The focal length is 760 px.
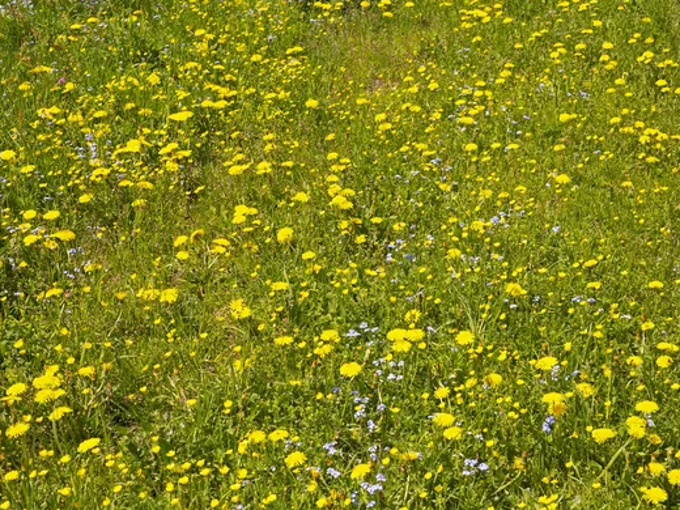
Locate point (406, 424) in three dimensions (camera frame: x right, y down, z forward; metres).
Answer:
(0.32, 0.82, 3.67)

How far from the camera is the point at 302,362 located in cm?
411

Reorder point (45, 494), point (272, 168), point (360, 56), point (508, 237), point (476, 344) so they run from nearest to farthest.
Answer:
1. point (45, 494)
2. point (476, 344)
3. point (508, 237)
4. point (272, 168)
5. point (360, 56)

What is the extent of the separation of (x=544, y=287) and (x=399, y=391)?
1.19 m

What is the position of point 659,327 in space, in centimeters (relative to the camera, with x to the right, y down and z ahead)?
(173, 39, 410)

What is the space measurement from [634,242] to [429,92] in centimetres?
257

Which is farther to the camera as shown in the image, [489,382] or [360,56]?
[360,56]

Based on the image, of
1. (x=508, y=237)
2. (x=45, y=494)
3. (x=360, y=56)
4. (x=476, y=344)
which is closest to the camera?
(x=45, y=494)

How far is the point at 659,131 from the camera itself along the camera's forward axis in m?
5.85

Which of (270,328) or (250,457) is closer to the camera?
(250,457)

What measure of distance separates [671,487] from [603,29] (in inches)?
210

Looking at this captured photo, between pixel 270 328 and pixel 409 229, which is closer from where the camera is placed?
pixel 270 328

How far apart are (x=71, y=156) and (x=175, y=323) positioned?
2.07 m

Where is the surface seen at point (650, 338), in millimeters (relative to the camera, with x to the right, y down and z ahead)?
(1654, 442, 4030)

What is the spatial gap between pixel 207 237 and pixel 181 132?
1272mm

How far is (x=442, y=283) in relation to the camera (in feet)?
14.8

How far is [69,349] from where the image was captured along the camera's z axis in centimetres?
423

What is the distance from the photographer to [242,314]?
14.1 feet

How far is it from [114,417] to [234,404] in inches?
25.8

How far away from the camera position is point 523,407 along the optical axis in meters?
3.71

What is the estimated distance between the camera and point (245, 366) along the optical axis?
13.2ft

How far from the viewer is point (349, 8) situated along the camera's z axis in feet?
27.8

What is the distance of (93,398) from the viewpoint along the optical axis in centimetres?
394
